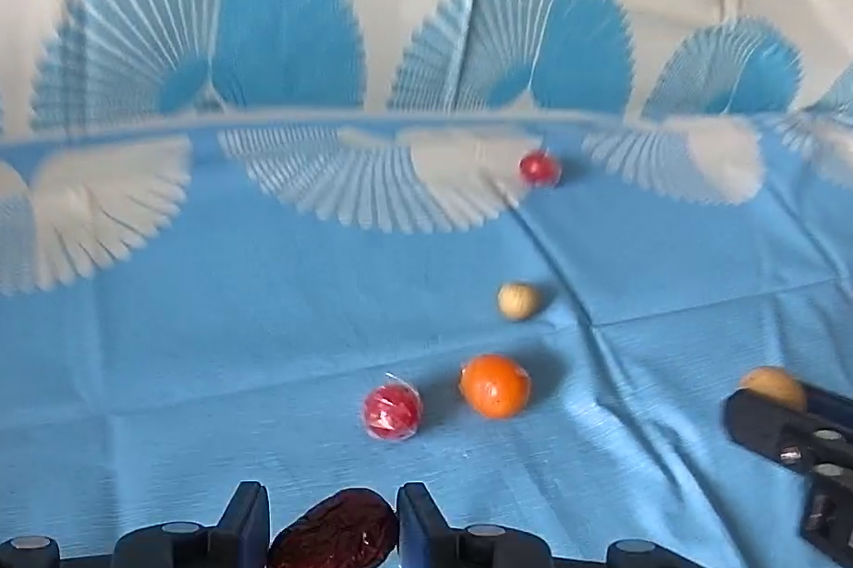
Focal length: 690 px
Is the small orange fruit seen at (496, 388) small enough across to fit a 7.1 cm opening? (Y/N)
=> Y.
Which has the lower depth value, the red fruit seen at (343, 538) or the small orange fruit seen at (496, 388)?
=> red fruit
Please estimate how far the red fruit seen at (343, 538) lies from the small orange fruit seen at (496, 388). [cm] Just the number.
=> 24.3
